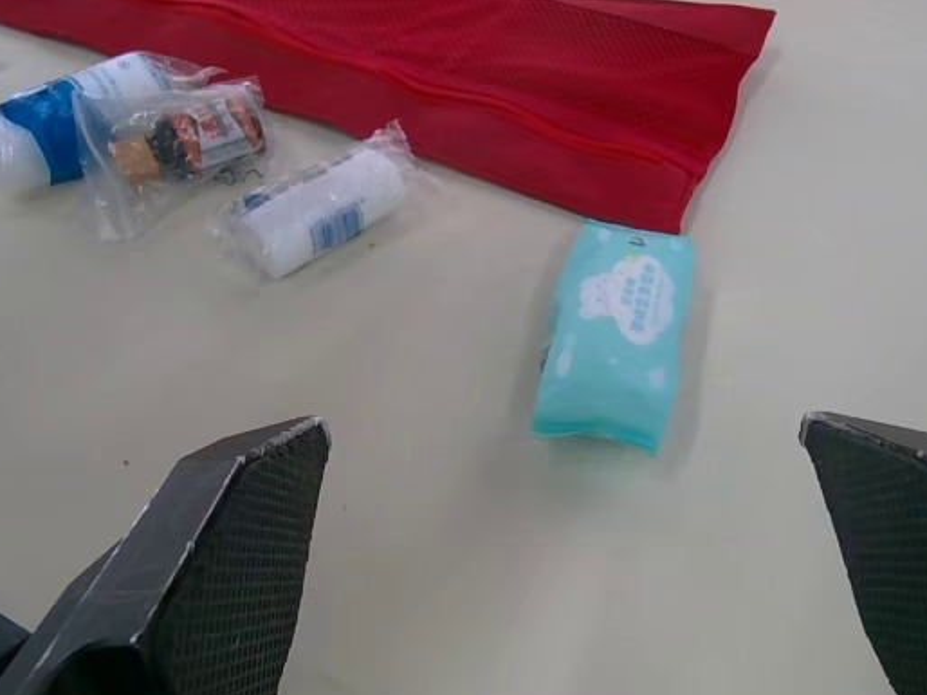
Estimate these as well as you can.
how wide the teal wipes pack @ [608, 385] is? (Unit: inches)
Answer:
1.7in
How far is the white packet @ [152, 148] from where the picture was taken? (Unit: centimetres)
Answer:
29.6cm
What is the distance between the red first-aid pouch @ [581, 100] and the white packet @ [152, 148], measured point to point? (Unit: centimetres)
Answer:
20.1cm
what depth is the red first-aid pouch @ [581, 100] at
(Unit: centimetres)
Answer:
34.8cm
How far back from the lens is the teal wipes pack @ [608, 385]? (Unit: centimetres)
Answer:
22.2cm
